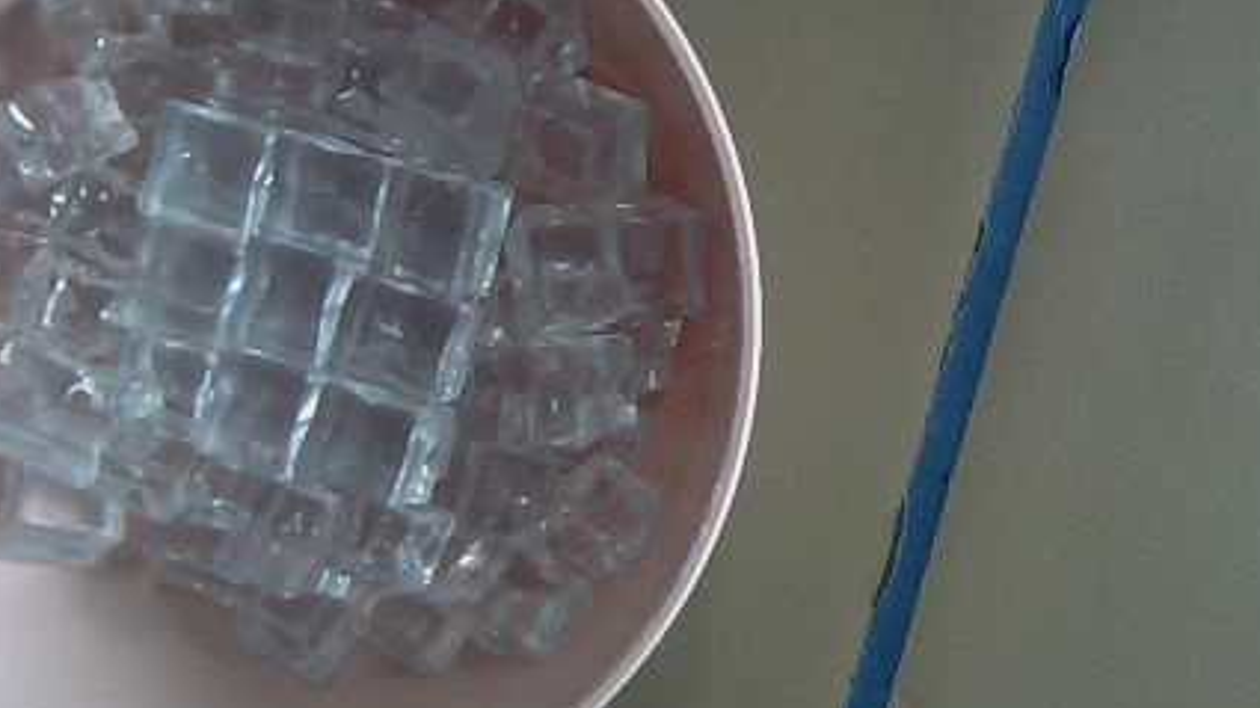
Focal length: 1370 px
the ice near (x=48, y=522) - width (cm): 1.7
the ice near (x=48, y=522) camera depth (cm): 29.9
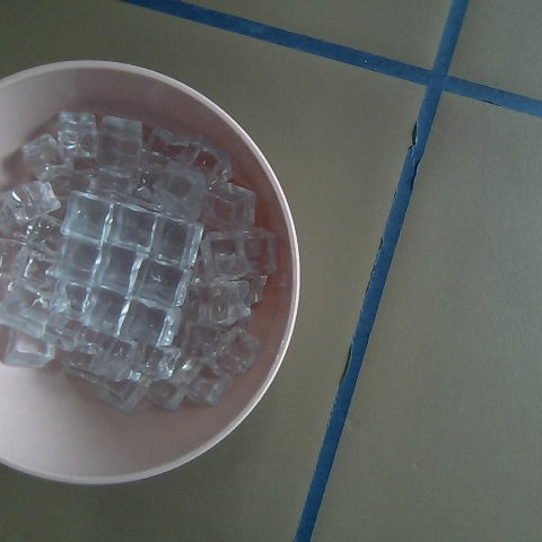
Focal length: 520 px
the ice near (x=29, y=352) camera depth (cm): 29.9
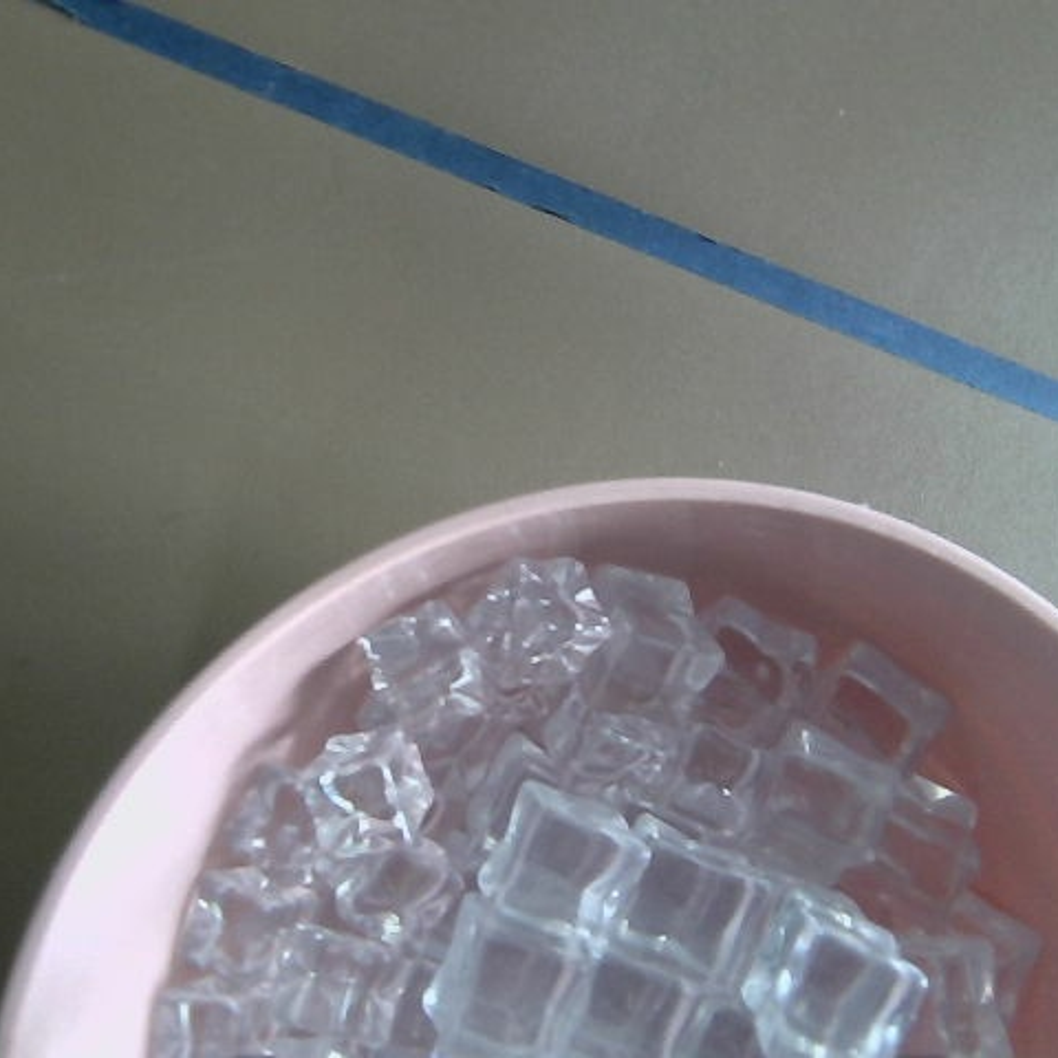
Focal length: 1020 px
the ice near (x=567, y=858) camera depth (cm): 19.3
